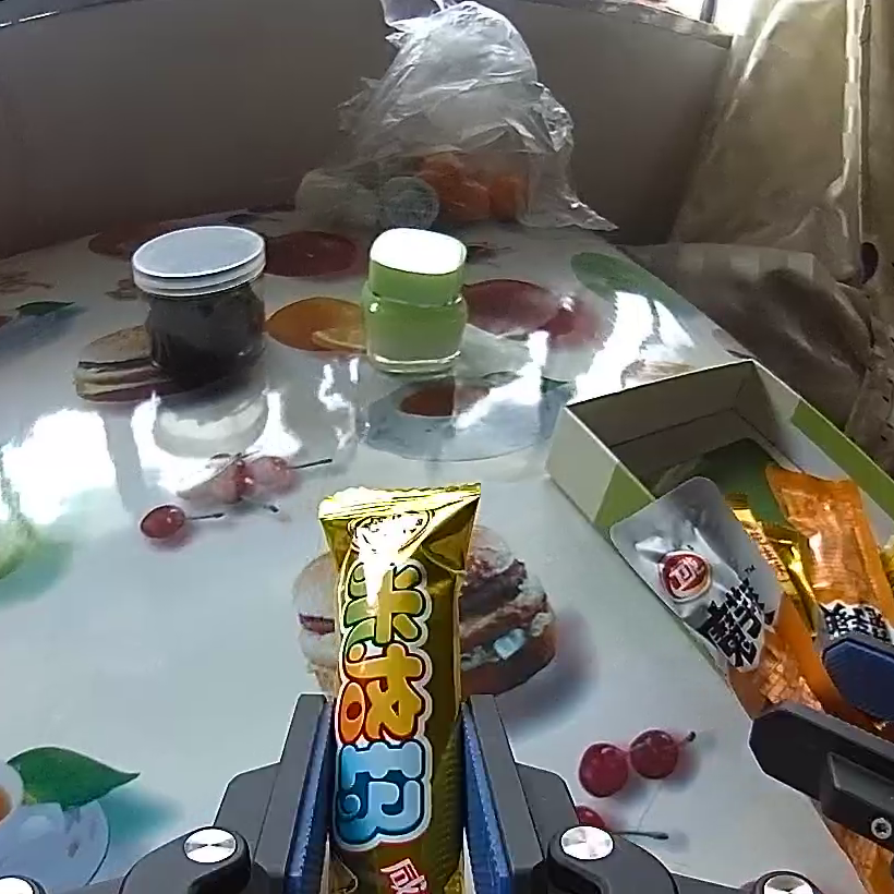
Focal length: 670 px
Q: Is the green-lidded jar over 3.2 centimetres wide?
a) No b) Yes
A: b
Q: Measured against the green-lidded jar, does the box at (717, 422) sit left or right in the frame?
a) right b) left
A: a
